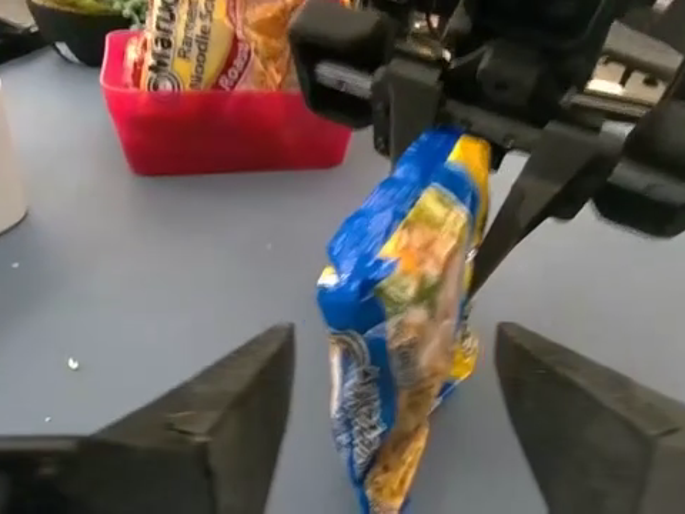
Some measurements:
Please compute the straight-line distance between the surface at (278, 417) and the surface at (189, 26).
27.7 cm
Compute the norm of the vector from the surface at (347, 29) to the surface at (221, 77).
14.9 cm
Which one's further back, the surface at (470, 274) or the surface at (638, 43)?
the surface at (638, 43)
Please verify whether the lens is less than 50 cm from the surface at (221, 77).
yes
